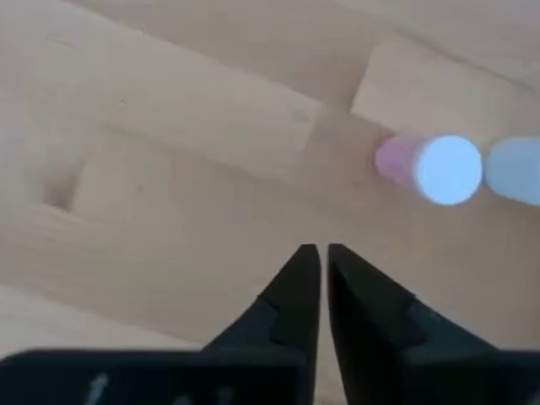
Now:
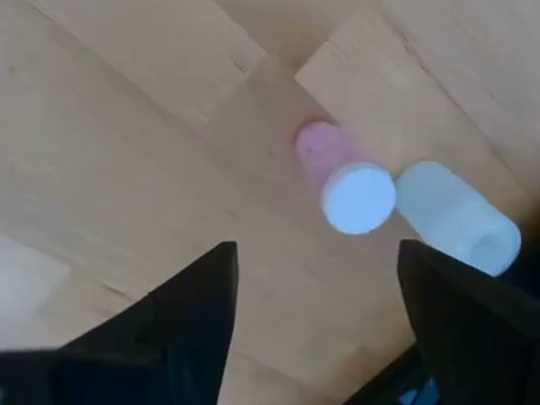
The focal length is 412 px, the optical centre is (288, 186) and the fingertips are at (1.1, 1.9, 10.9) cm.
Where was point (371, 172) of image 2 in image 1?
[450, 139]
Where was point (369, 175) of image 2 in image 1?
[450, 141]
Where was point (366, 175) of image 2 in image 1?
[447, 142]
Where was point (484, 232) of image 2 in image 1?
out of view
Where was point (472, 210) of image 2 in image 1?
out of view
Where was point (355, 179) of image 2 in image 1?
[437, 147]
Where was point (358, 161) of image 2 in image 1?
[434, 137]
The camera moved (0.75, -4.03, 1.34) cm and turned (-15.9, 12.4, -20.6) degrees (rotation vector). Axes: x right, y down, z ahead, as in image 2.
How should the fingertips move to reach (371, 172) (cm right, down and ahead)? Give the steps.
Same point in image 1: (450, 139)
Lens distortion: small
Corrected for the turn = (450, 139) rotated by (15.9, -12.4, 20.6) degrees = (387, 71)
Shift in y = 71 - 172 = -101 px
Pixels from centre = 71 - 186 = -115 px
Depth = (focal length * move down - pixels from centre * move ahead) / shift = (412 * (-4.03) - (-115) * 1.34) / (-101) = (-1660.36 - (-154.1)) / (-101) = -1506.26 / (-101) = 14.9 cm
Right of the camera = (x - centre x) * depth / focal length = (371 - 288) * 14.9 / 412 = 3.0 cm
Down from the camera = (y - centre y) * depth / focal length = (172 - 186) * 14.9 / 412 = -0.5 cm
From the fingertips = (right, down, depth) - fingertips = (3.0, -0.5, 14.9) - (1.1, 1.9, 10.9) = (1.9, -2.4, 4.0) cm
Would the fingertips close on that exact spot? no
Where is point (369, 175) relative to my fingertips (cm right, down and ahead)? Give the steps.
Same point in image 1: (450, 141)
Lens distortion: small
Corrected for the turn = (450, 141) rotated by (15.9, -12.4, 20.6) degrees = (386, 73)
Shift in y = 73 - 175 = -102 px
Pixels from centre = 73 - 186 = -113 px
Depth = (focal length * move down - pixels from centre * move ahead) / shift = (412 * (-4.03) - (-113) * 1.34) / (-102) = (-1660.36 - (-151.42)) / (-102) = -1508.94 / (-102) = 14.8 cm
Right of the camera = (x - centre x) * depth / focal length = (369 - 288) * 14.8 / 412 = 2.9 cm
Down from the camera = (y - centre y) * depth / focal length = (175 - 186) * 14.8 / 412 = -0.4 cm
From the fingertips = (right, down, depth) - fingertips = (2.9, -0.4, 14.8) - (1.1, 1.9, 10.9) = (1.8, -2.3, 3.9) cm
Would the fingertips close on that exact spot? no
